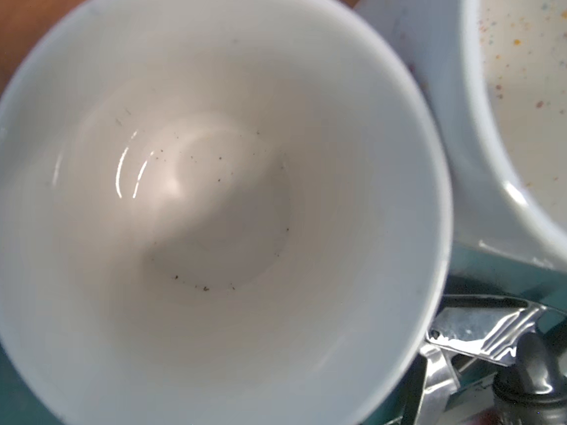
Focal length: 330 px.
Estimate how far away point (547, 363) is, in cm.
14.0
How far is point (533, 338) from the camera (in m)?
0.143
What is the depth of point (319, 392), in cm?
6.8
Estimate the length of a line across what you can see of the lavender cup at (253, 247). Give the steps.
Actual size ≈ 8.4 cm
Endpoints: (6, 89), (417, 352)
Size in pixels = √((417 − 6)² + (352 − 89)²) = 488 px
